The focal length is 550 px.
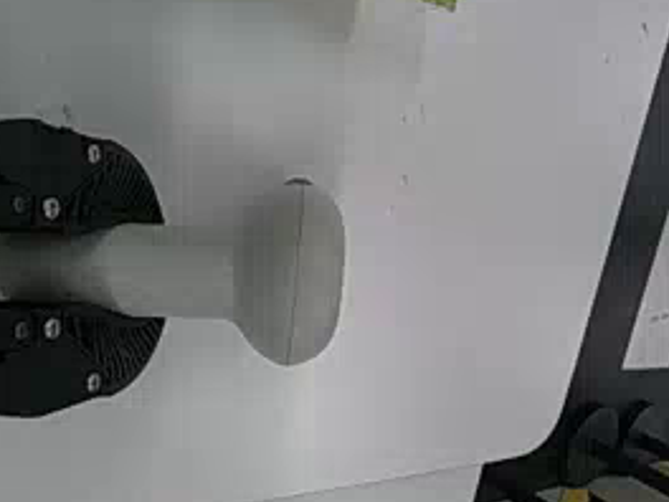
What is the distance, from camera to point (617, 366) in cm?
203.3

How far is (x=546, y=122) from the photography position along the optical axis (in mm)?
345

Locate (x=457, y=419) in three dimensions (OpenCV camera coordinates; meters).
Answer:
(0.081, 0.111, 0.360)

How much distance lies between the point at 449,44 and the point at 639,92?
0.624ft

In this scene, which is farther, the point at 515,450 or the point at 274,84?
the point at 515,450

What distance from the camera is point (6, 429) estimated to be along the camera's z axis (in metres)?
0.208

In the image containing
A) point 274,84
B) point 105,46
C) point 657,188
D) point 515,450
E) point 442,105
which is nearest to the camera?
point 105,46

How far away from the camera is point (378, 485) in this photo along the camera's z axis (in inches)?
15.13

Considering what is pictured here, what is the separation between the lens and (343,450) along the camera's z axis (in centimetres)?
31.0

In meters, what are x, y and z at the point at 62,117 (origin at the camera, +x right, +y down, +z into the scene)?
(-0.098, -0.048, 0.198)

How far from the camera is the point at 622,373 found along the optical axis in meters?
2.072

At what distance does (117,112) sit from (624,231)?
1.953 meters

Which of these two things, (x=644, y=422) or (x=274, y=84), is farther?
(x=644, y=422)

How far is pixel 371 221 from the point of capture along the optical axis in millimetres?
285

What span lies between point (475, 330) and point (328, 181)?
152 millimetres

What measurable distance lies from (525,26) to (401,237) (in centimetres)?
14.3

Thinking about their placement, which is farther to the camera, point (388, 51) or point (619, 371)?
point (619, 371)

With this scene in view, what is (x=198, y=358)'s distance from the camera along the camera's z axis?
0.247 m

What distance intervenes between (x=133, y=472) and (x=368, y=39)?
226 mm

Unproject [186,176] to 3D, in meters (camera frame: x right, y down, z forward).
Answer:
(-0.061, -0.031, 0.227)

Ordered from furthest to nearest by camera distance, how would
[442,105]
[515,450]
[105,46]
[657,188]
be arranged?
[657,188]
[515,450]
[442,105]
[105,46]

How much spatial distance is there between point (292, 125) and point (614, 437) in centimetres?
221.7

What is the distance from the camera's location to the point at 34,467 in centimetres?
21.7
